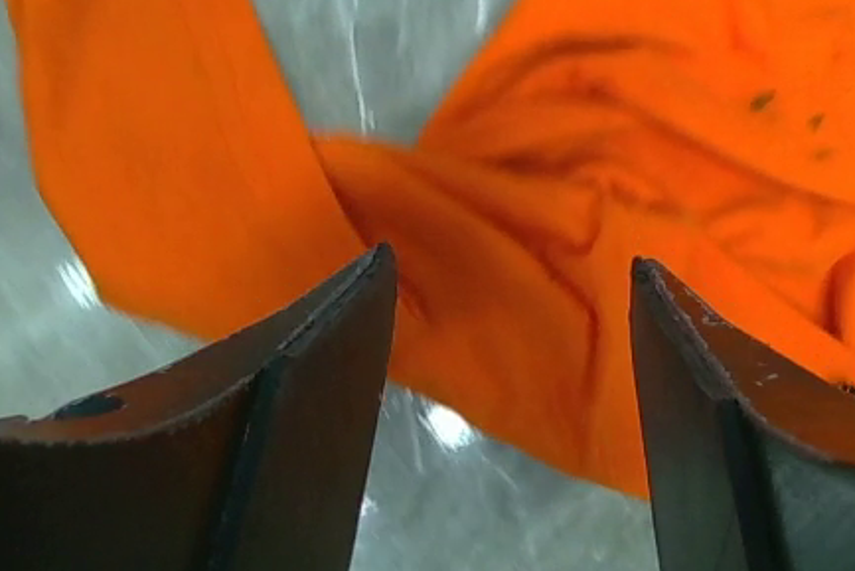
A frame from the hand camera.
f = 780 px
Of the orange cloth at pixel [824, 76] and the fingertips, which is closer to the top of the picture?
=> the orange cloth at pixel [824, 76]
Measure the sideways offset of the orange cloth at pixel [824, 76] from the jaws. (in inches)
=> right 4.4 inches
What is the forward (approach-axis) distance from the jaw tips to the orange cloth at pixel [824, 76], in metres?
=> 0.139 metres
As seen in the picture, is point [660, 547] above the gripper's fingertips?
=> no
